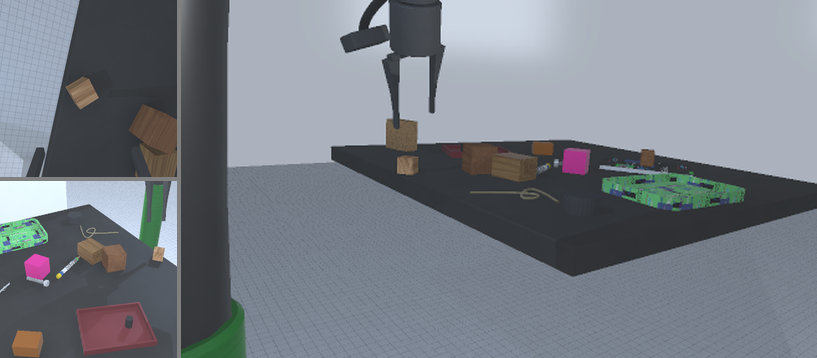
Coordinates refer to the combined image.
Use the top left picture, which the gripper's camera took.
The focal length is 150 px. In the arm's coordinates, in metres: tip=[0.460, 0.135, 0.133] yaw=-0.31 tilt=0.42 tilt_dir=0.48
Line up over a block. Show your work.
Block: at (82, 92)
Spot straight below the gripper: (67, 113)
Error right in the picture ≈ 0.014 m
Error up in the picture ≈ 0.033 m
Picture right, in the arm's axes = (cos(yaw), sin(yaw)) = (cos(-0.31), sin(-0.31)) = (0.952, -0.305)
Picture up, in the arm's axes = (-sin(yaw), cos(yaw)) = (0.305, 0.952)
Move = error right * picture right + error up * picture up = 0.014 * (0.952, -0.305) + 0.033 * (0.305, 0.952) = (0.023, 0.027) m
Goal = tip + move = (0.460, 0.135) + (0.023, 0.027) = (0.483, 0.162) m
Length of the move = sqrt(0.023^2 + 0.027^2) = 0.035 m
Lined up before moving (within 0.02 m)? 0.035 >= 0.02, so no
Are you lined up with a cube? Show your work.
Cube: at (157, 129)
Spot straight below the gripper: (67, 113)
Error right in the picture ≈ 0.104 m
Error up in the picture ≈ -0.017 m
Picture right, in the arm's axes = (cos(yaw), sin(yaw)) = (cos(-0.31), sin(-0.31)) = (0.952, -0.305)
Picture up, in the arm's axes = (-sin(yaw), cos(yaw)) = (0.305, 0.952)
Move = error right * picture right + error up * picture up = 0.104 * (0.952, -0.305) + (-0.017) * (0.305, 0.952) = (0.094, -0.048) m
Goal = tip + move = (0.460, 0.135) + (0.094, -0.048) = (0.554, 0.087) m
Length of the move = sqrt(0.094^2 + (-0.048)^2) = 0.106 m
Lined up (within 0.02 m)? 0.106 >= 0.02, so no
